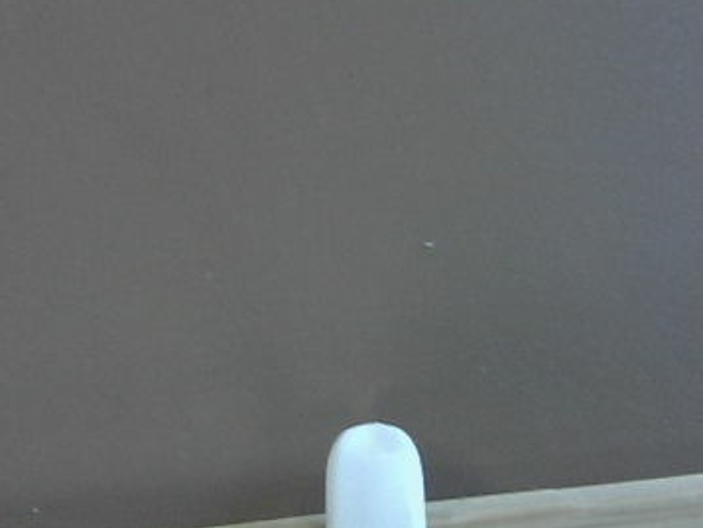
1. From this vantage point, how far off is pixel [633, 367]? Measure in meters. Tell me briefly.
Around 0.184 m.
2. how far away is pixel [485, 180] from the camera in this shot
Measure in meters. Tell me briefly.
Pixel [485, 180] sits about 0.189 m away.
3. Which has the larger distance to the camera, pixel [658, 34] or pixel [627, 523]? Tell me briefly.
Pixel [658, 34] lies farther out.
